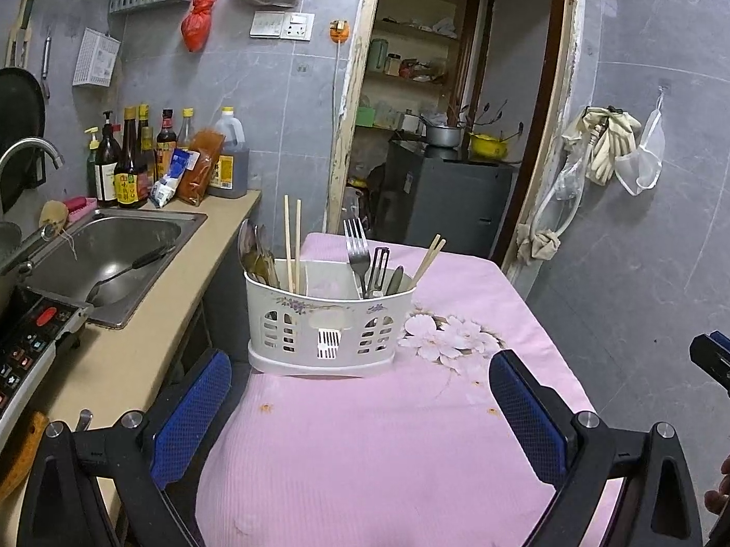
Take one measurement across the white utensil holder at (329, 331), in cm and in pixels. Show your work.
True size ≈ 17.6 cm
Edges: (249, 317), (405, 320)
Size in pixels = √((405 - 249)² + (320 - 317)²) = 156 px
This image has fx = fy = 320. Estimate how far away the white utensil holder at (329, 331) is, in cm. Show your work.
Depth = focal length · true size / size in pixels = 320 · 17.6 / 156 = 36.1 cm
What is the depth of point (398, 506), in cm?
23.0
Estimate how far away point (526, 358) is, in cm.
45.2
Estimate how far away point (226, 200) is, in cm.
80.4
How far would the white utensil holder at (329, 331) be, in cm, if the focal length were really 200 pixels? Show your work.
Depth = focal length · true size / size in pixels = 200 · 17.6 / 156 = 22.6 cm
